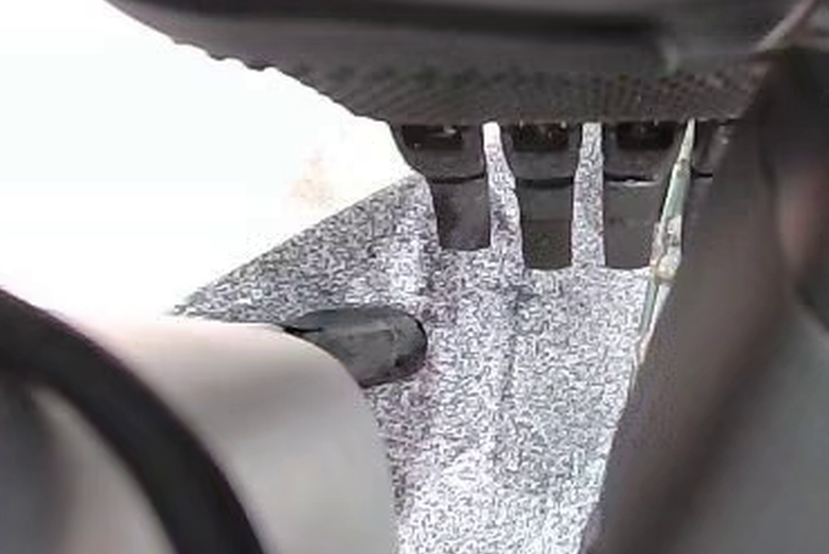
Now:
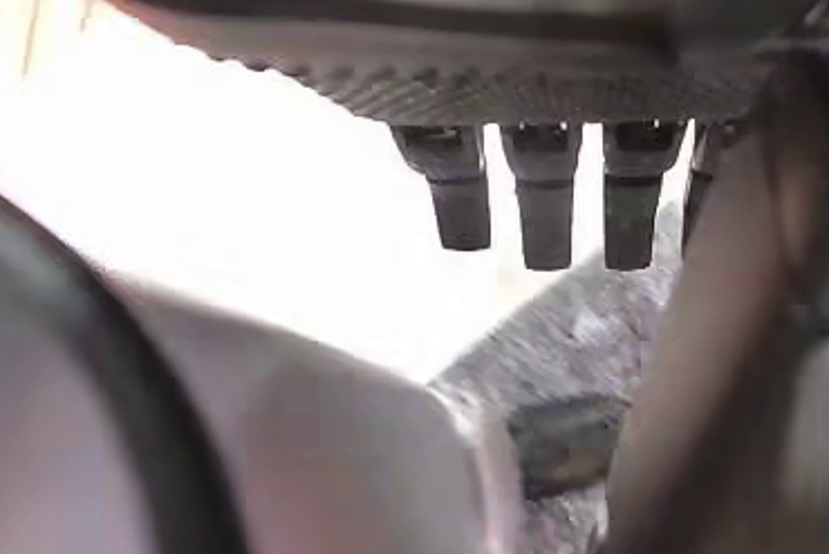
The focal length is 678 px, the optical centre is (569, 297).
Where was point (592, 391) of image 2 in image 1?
[384, 294]
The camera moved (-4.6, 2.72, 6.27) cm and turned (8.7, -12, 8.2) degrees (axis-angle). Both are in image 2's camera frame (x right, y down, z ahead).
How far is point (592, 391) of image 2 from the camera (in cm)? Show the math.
In image 1: (384, 294)
Lens distortion: small
Without the rotation = (384, 294) rotated by (-8.7, 12, -8.2) degrees = (537, 412)
Shift in x = 537 - 592 = -55 px
Pixels from centre = 537 - 569 = -32 px
Depth = (focal length · move right - pixels from centre · move ahead) / shift = (678 · (-4.6) - (-32) · 6.27) / (-55) = (-3118.8 - (-200.64)) / (-55) = -2918.16 / (-55) = 53.1 cm
